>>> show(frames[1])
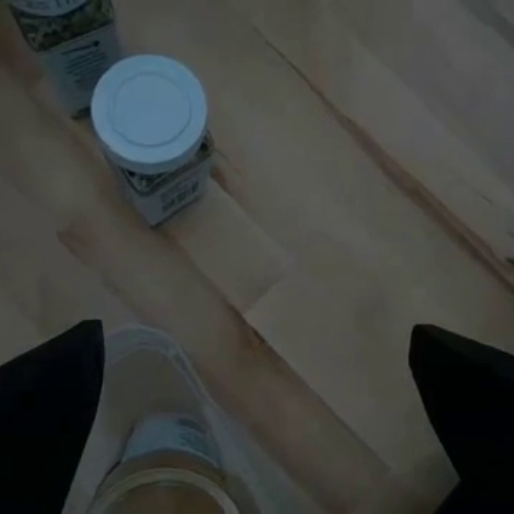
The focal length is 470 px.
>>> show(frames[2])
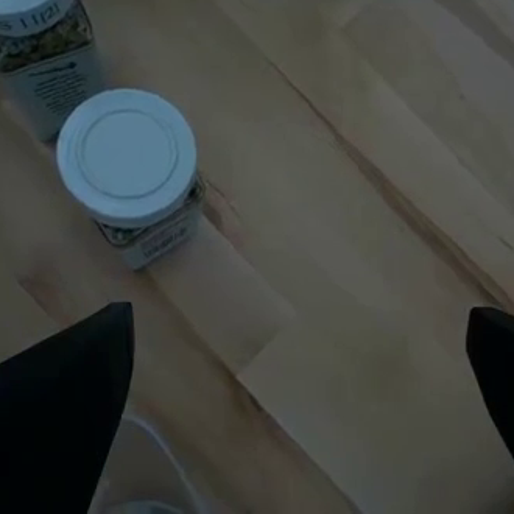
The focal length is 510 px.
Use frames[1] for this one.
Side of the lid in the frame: left.
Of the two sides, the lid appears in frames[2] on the left.
